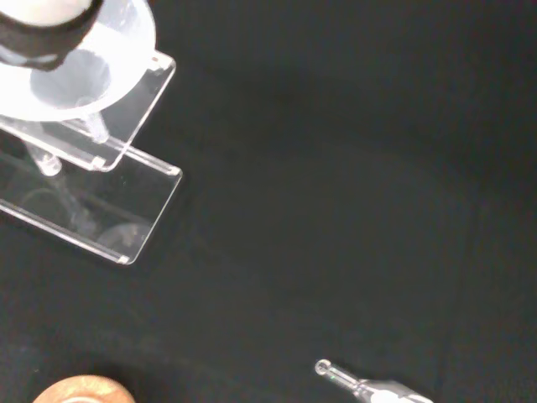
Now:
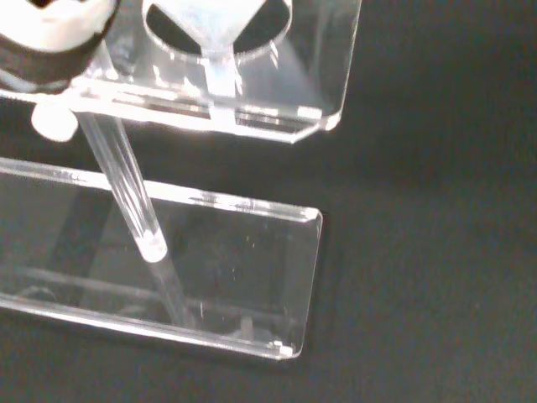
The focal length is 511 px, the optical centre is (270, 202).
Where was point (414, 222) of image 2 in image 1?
[246, 193]
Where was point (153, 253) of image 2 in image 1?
[49, 170]
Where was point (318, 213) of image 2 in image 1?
[180, 172]
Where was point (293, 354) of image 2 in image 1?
[127, 262]
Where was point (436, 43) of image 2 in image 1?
[325, 54]
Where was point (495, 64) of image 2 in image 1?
[360, 85]
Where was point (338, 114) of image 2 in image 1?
[113, 165]
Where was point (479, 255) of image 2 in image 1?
[279, 228]
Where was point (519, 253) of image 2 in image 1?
[306, 234]
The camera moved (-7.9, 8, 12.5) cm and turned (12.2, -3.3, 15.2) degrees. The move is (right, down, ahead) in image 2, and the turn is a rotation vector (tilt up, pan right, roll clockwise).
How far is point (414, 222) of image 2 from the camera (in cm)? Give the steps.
Same point in image 1: (246, 193)
Lens distortion: small
Without the rotation = (246, 193) rotated by (-12.2, 3.3, -15.2) degrees = (288, 305)
Parallax in x = 288 - 414 = -126 px
Pixels from centre = 288 - 270 = 18 px
Depth = (focal length * move right - pixels from centre * move ahead) / parallax = (511 * (-7.9) - 18 * 12.5) / (-126) = (-4036.9 - 225) / (-126) = -4261.9 / (-126) = 33.8 cm
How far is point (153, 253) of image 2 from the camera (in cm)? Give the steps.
Same point in image 1: (49, 170)
Lens distortion: small
Without the rotation = (49, 170) rotated by (-12.2, 3.3, -15.2) degrees = (92, 333)
Parallax in y = 333 - 253 = 80 px
Pixels from centre = 333 - 202 = 131 px
Depth = (focal length * move down - pixels from centre * move ahead) / parallax = (511 * 8 - 131 * 12.5) / 80 = (4088 - 1637.5) / 80 = 2450.5 / 80 = 30.6 cm
